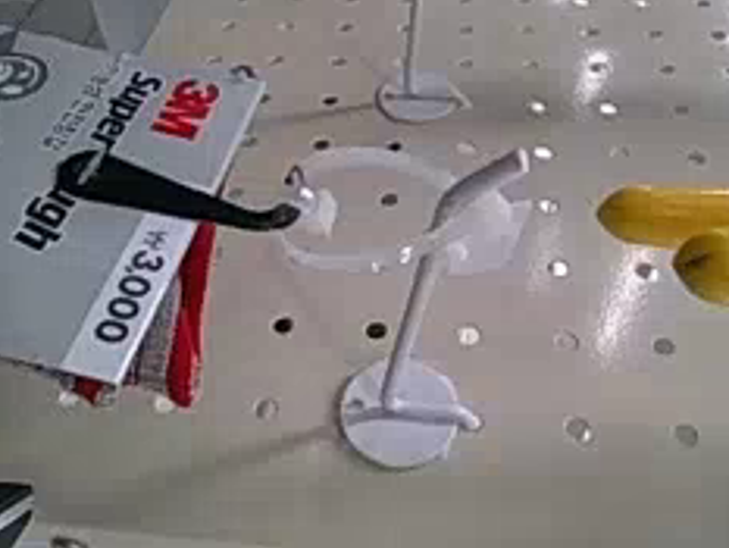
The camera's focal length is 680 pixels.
Measured in 3D, the distance from the spot at pixel (442, 452) to the card at (26, 176) is 12.1 cm.
The distance between the lens and the spot at pixel (502, 383) is 19.7 cm.
The camera's distance to the spot at pixel (420, 427) is greater than its distance to the card at (26, 176) by 6.4 cm.
Checking the spot at pixel (26, 67) against the spot at pixel (727, 164), the one with less depth is the spot at pixel (26, 67).
The depth of the spot at pixel (161, 465) is 18.5 cm.
Of the two, the spot at pixel (442, 452) and the spot at pixel (480, 32), the one nearest the camera is the spot at pixel (442, 452).
The actual distance between the spot at pixel (502, 383) and the spot at pixel (26, 67) is close to 14.6 cm.
The straight-line distance between the spot at pixel (161, 465) and the spot at pixel (420, 427) is 7.1 cm.
